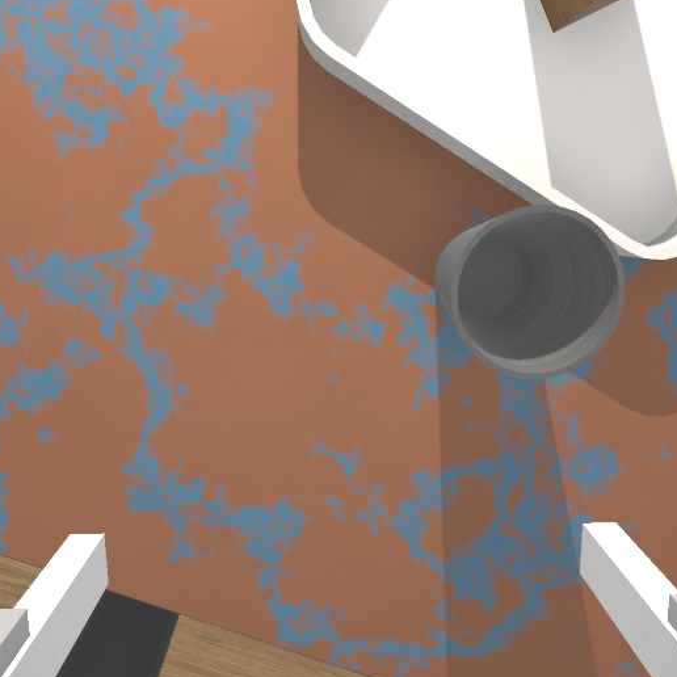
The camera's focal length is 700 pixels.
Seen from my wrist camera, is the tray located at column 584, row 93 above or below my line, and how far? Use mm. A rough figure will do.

I'd say 137 millimetres up.

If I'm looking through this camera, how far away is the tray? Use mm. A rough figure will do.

408 millimetres from the camera.

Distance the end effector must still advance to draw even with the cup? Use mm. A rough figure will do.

It's 264 millimetres.

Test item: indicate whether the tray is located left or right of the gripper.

Right!

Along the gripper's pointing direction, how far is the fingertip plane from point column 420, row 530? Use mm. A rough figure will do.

Point column 420, row 530: 283 millimetres.

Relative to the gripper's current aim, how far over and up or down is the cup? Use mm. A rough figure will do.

I'd say 118 millimetres right and 25 millimetres up.

